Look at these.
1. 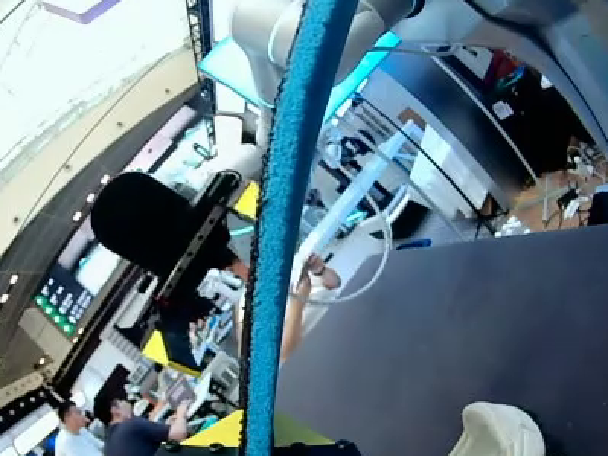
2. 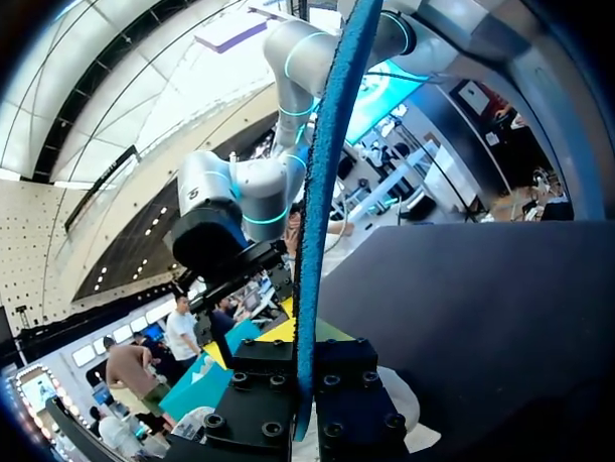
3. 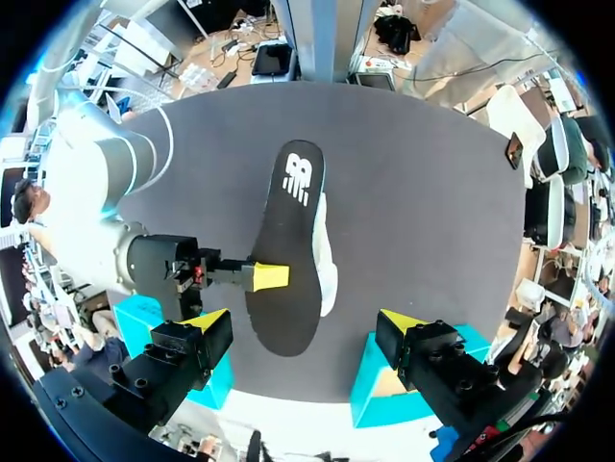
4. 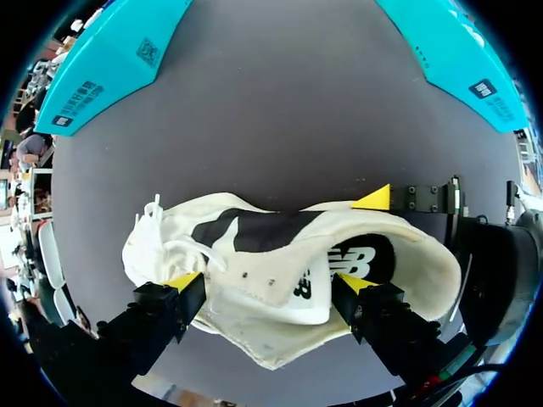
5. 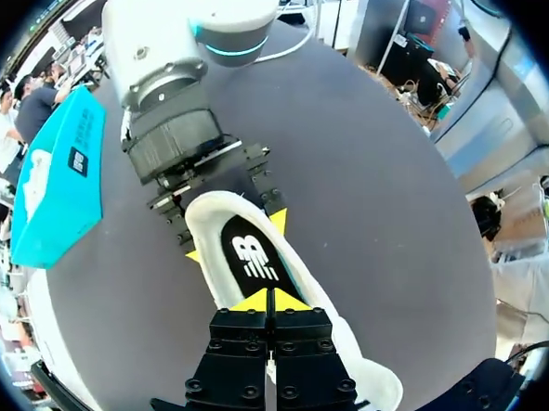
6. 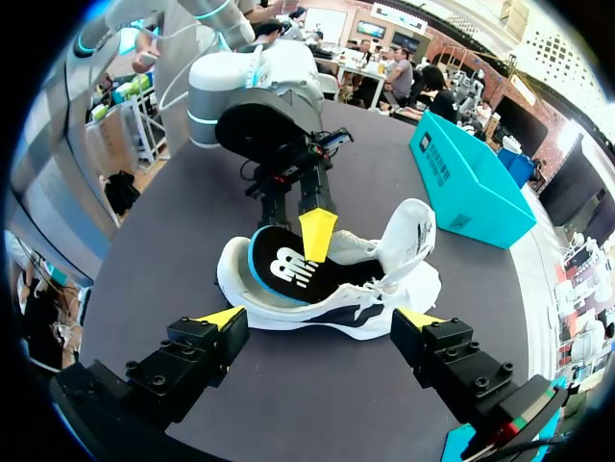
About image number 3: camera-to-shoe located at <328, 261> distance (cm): 39.1
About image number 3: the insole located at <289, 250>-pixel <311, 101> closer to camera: insole located at <289, 250>
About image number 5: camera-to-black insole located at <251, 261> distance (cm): 19.9
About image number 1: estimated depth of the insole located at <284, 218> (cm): 5.7
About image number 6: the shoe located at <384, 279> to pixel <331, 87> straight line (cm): 136.5
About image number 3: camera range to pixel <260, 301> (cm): 21.9
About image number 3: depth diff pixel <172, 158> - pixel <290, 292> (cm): 24.3
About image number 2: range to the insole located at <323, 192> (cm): 5.7
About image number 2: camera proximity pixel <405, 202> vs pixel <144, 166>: pixel <405, 202>
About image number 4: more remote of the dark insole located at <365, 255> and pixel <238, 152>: pixel <238, 152>
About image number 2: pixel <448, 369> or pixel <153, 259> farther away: pixel <153, 259>
